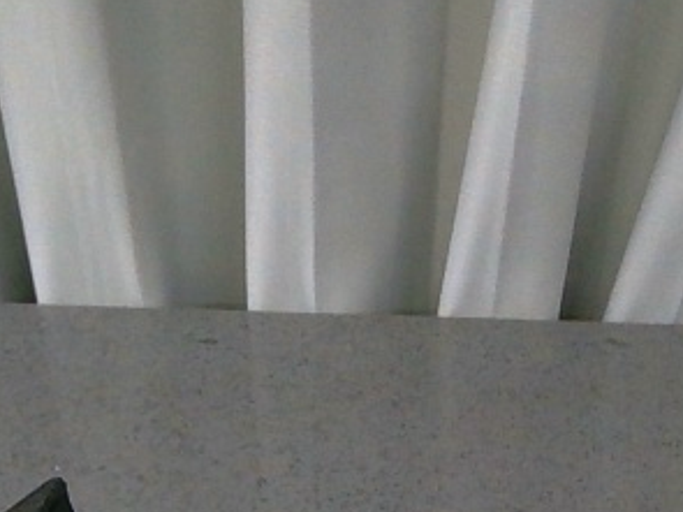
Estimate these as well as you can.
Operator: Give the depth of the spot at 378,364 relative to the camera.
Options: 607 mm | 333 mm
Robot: 607 mm
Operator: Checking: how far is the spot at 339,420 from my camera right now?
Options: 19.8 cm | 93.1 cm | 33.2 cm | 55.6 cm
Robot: 55.6 cm
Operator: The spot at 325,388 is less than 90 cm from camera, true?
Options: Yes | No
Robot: Yes
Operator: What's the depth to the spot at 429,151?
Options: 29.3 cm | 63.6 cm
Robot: 63.6 cm
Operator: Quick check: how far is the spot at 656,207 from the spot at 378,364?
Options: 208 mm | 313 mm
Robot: 208 mm
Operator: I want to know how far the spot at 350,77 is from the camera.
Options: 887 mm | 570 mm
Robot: 570 mm
